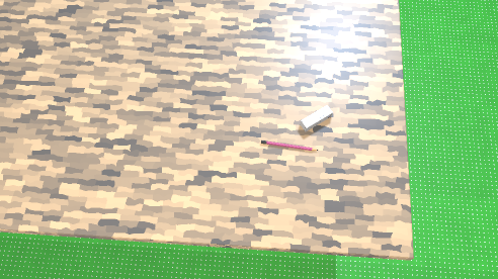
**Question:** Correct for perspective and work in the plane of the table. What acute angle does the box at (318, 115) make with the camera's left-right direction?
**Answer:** 32 deg.

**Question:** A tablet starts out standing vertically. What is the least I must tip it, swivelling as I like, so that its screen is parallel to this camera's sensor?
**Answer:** 68 deg.

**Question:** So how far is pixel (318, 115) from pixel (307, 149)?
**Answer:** 0.081 meters.

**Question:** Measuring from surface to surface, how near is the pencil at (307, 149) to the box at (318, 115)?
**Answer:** 0.037 meters.

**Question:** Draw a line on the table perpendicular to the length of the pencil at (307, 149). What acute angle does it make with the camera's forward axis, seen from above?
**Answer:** 9 deg.

